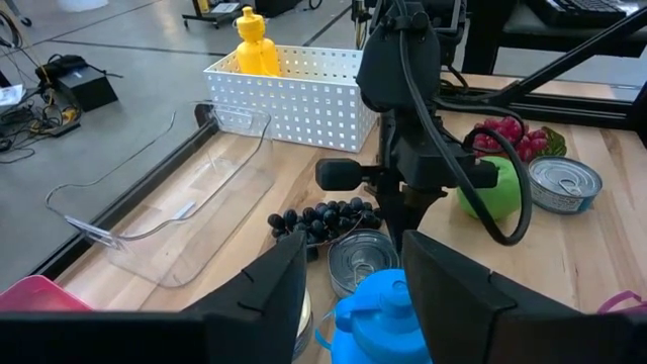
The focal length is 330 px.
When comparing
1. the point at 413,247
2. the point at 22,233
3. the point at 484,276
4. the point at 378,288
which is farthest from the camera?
the point at 22,233

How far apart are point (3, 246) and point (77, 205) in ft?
1.181

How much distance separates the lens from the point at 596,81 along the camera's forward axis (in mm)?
689

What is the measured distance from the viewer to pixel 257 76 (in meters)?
0.531

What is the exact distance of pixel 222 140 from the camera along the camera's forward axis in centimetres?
62.2

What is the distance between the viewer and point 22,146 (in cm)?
242.5

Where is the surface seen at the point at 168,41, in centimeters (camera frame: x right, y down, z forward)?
(-198.7, -179.5, 407.6)

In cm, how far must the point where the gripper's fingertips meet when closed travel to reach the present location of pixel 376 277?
7.7

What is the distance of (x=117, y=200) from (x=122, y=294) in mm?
162

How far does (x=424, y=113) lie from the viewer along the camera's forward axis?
24.1 centimetres

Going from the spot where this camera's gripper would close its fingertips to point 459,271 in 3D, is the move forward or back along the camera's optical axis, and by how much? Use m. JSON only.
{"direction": "back", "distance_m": 0.035}

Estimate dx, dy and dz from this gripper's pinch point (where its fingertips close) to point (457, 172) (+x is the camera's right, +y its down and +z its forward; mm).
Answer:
(83, -28, 123)

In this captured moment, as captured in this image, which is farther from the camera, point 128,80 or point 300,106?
point 128,80

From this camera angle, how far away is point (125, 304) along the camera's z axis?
37.4 centimetres

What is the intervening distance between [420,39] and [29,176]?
109.16 inches

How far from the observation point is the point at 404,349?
16.7 centimetres

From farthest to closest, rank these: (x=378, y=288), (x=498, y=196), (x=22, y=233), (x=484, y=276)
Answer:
(x=22, y=233), (x=498, y=196), (x=378, y=288), (x=484, y=276)

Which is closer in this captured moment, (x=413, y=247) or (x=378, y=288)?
(x=413, y=247)

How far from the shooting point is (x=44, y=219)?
5.926 ft

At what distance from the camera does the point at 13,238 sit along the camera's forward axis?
67.75 inches

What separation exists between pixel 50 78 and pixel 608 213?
12.589 ft

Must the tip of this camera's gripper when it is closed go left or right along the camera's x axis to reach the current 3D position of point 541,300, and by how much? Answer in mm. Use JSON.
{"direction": "right", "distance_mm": 31}

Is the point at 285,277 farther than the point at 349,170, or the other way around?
the point at 349,170

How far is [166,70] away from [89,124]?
1081mm

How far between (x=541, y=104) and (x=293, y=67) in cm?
47.9

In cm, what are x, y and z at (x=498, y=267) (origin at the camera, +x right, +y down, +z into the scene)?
(19.9, 9.5, 37.5)

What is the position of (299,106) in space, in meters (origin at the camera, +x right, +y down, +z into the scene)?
(-0.044, -0.129, 0.538)
